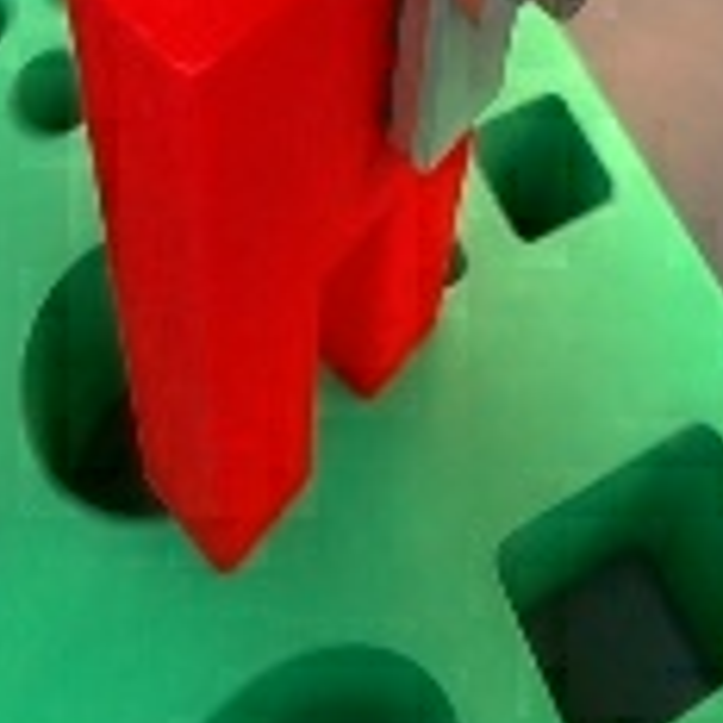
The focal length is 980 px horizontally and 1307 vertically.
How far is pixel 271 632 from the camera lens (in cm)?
18.4

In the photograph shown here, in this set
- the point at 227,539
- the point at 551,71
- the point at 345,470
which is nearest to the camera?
the point at 227,539

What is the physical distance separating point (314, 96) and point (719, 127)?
0.215m

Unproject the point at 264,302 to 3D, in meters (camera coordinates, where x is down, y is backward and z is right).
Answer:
(-0.006, -0.136, -0.014)

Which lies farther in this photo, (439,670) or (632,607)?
(632,607)

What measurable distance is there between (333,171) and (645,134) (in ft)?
0.626

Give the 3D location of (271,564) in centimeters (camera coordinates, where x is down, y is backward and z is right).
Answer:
(2.9, -18.9, -1.7)

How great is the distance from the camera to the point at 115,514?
0.242 m

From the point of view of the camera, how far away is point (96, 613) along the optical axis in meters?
0.184

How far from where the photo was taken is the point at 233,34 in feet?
0.337

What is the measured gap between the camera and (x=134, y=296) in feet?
0.456

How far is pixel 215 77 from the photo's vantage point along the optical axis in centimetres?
10.3

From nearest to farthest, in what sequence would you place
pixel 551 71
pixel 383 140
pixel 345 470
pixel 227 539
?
pixel 383 140 → pixel 227 539 → pixel 345 470 → pixel 551 71

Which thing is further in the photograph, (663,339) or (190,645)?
(663,339)

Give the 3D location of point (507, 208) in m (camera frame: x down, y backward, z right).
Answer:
(-0.030, -0.258, 0.038)

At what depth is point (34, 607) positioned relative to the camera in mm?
183

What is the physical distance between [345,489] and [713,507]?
0.263 feet

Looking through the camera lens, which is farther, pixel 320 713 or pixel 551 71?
pixel 551 71

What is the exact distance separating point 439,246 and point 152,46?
90mm

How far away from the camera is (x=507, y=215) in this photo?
0.260m

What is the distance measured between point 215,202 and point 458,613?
0.310 feet

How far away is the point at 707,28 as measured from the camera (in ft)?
1.033

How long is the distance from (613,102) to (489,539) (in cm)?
14.8
